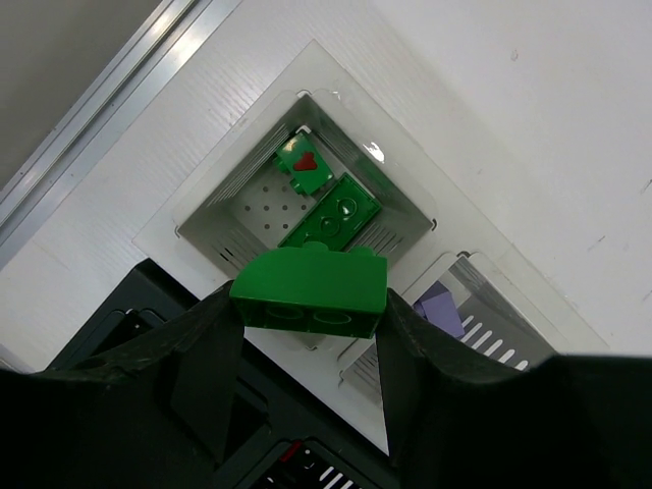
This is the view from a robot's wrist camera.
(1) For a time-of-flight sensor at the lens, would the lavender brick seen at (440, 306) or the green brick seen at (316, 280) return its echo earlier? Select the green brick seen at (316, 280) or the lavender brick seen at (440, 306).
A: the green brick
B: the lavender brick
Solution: A
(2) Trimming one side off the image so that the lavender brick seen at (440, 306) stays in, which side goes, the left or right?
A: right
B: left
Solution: B
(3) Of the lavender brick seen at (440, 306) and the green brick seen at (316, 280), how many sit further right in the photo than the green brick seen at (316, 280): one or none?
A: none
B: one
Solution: B
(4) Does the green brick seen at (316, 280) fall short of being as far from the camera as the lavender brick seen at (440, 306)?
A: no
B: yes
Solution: B
